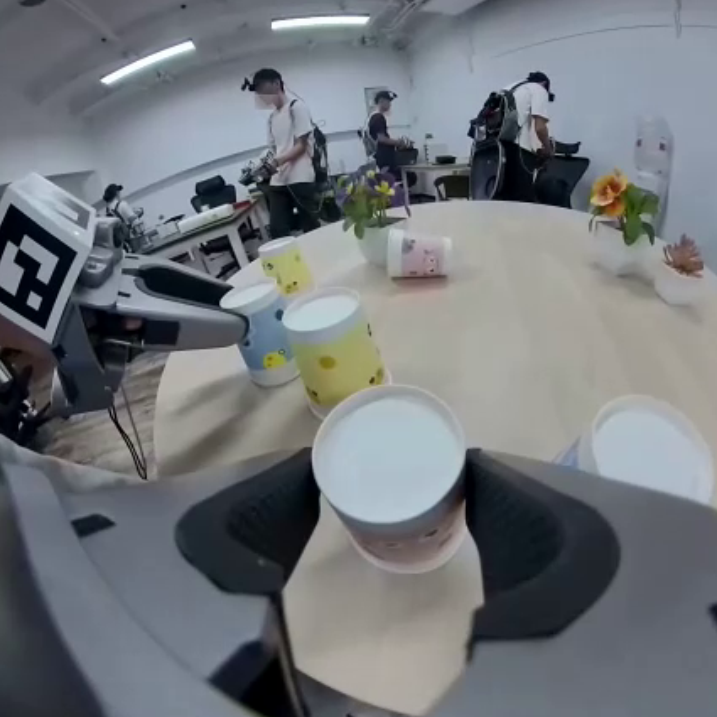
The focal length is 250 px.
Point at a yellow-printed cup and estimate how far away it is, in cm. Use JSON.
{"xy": [329, 334], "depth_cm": 14.6}
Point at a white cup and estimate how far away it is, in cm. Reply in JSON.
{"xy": [390, 449], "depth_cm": 8.1}
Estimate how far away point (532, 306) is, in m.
0.274
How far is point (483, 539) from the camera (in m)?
0.072
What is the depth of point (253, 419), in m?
0.197
